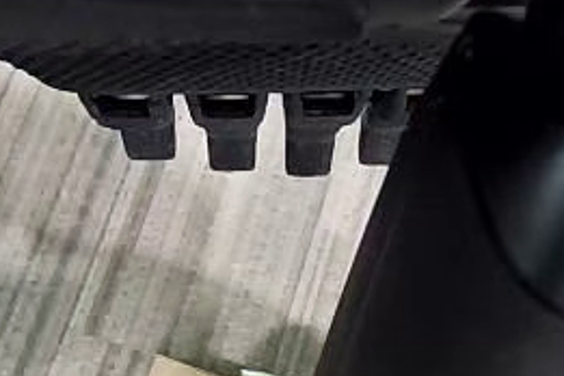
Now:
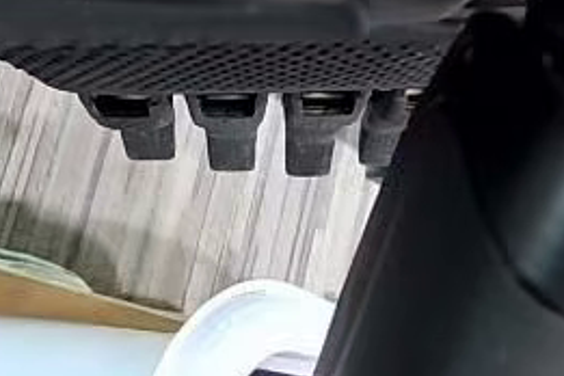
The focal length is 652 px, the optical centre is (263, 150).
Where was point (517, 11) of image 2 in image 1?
on the gripper
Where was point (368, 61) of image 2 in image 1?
on the gripper
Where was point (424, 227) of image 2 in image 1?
on the gripper
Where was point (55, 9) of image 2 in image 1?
on the gripper
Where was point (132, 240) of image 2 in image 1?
out of view
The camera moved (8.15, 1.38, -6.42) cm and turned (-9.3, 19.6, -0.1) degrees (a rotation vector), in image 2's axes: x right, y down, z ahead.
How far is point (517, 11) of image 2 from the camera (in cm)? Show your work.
Same point in image 1: it moves with the camera, so can't triangulate
Estimated depth ≈ 6.5 cm
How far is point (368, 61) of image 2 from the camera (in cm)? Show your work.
Same point in image 1: it moves with the camera, so can't triangulate
Estimated depth ≈ 9.1 cm
